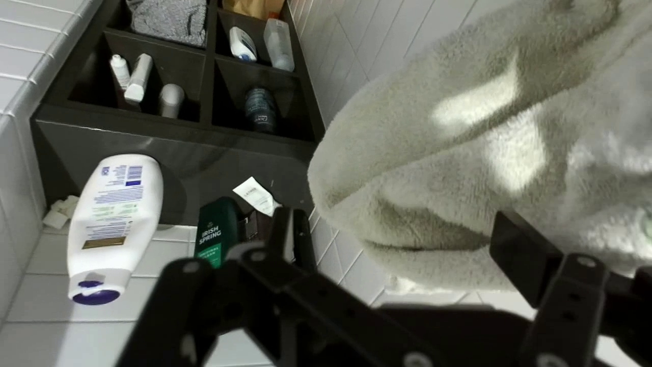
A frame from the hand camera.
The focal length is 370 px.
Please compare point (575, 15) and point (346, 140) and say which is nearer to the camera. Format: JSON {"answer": "point (575, 15)"}
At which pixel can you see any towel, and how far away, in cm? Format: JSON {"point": [449, 153], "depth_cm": 19.4}
